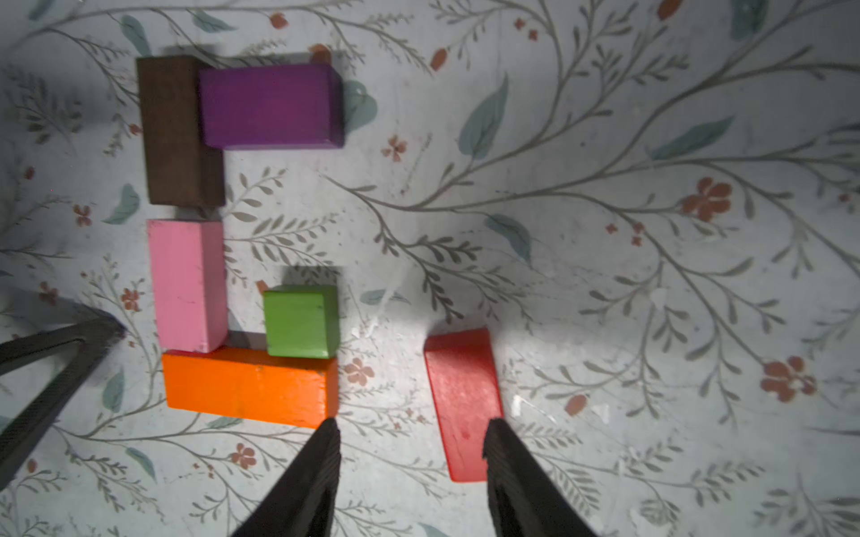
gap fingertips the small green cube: 7.4 cm
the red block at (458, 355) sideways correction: 1.7 cm right
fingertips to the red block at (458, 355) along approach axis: 3.5 cm
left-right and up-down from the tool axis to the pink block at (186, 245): 10.9 cm left, 3.2 cm up
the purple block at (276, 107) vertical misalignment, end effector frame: 8.6 cm up
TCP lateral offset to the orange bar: 8.9 cm left
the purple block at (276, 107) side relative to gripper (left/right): left
